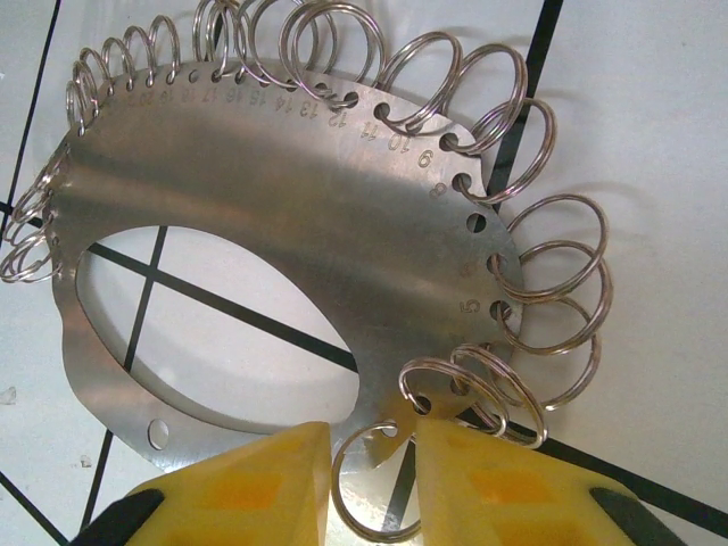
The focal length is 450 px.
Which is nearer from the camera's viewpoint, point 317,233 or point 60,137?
point 317,233

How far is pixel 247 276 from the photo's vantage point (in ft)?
0.414

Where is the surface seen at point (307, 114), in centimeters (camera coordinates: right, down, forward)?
(-1.5, -4.4, 12.1)

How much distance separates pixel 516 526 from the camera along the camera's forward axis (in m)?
0.057

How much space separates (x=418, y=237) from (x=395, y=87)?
0.039m

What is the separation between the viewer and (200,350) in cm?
13.2

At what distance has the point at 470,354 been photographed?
0.304 ft

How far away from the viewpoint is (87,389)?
6.12 inches

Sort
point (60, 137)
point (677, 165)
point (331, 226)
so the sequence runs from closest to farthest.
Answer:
point (677, 165), point (331, 226), point (60, 137)

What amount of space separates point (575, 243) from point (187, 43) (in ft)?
0.444

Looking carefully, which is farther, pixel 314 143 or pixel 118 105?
pixel 118 105

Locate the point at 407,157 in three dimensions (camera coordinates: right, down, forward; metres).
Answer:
(0.010, -0.028, 0.106)

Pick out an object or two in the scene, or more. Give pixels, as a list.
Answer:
- grey metal hoop plate (284, 193)

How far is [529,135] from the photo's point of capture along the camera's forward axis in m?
0.094

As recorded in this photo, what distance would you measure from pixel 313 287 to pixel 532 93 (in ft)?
0.218

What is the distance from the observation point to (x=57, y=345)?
166 millimetres

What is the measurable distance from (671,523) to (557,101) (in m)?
0.082

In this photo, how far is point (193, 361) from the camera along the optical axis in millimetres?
133
